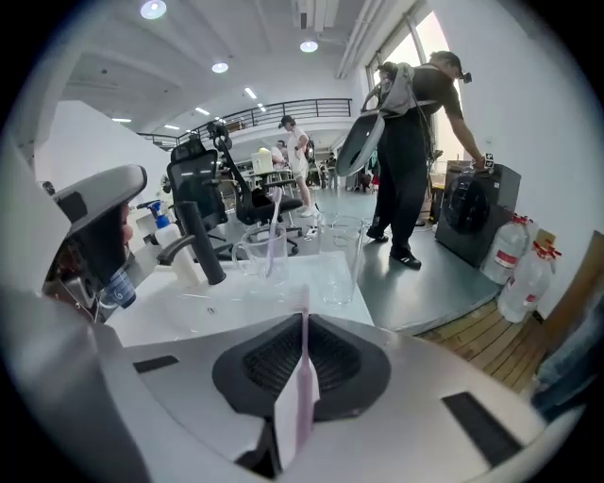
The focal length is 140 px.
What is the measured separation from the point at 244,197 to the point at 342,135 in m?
6.89

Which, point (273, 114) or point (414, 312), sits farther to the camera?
point (273, 114)

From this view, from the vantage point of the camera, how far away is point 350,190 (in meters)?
4.78

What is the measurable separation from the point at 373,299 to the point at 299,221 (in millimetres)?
1627

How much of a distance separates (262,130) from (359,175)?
4.31 m

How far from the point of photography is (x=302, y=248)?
1.41 meters

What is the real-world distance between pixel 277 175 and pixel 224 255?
114.1cm

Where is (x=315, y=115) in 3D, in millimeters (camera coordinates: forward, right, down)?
(4685, 411, -5240)

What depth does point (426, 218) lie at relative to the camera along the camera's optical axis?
6.226 ft

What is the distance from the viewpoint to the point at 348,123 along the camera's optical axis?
4773 millimetres

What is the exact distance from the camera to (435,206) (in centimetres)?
165.3

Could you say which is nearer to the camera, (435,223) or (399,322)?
(399,322)

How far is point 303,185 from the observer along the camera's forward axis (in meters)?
2.30

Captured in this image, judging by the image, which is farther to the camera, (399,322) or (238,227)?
(238,227)

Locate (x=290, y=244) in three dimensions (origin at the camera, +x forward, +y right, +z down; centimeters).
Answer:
(141.7, -15.3, 0.9)

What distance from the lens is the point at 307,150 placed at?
2123 mm

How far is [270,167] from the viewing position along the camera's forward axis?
1771 millimetres
